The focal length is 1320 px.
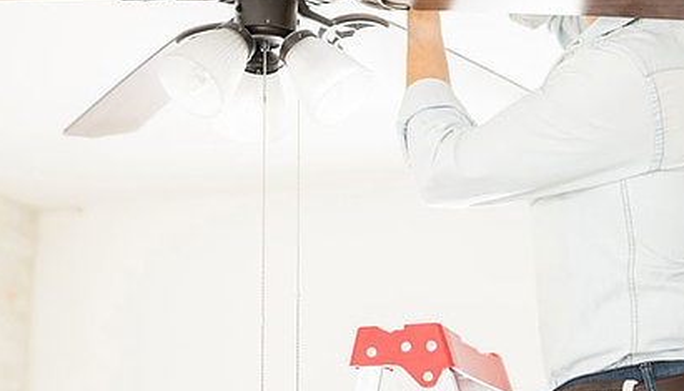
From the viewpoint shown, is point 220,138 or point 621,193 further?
point 220,138

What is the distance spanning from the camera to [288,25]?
7.23 feet

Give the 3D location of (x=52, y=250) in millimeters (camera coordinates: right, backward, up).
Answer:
(-1054, -4839, -200)

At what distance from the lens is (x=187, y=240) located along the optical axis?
465cm

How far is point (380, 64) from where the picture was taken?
340 cm

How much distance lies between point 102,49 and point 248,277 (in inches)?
53.5

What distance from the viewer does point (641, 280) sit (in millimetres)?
1509

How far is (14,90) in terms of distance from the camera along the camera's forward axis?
3.66 metres

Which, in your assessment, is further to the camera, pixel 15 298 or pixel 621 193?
pixel 15 298

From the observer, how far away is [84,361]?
4.69 metres

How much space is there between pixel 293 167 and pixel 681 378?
2.95 metres

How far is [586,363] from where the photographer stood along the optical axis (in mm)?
1534

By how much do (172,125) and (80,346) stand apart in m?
1.16

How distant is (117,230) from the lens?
15.6 ft

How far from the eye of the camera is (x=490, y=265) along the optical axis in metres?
4.27

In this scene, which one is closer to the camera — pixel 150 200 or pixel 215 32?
pixel 215 32

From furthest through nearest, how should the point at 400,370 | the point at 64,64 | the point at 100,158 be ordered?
the point at 100,158
the point at 64,64
the point at 400,370

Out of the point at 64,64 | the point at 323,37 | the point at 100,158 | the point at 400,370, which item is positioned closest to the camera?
the point at 400,370

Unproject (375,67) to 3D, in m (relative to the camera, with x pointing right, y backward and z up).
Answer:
(0.09, -3.42, 0.33)

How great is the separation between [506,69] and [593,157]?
2.02 metres

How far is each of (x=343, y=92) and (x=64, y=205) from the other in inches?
115

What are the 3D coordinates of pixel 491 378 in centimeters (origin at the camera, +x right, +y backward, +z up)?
(23, -206, -29)

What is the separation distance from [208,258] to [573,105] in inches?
126
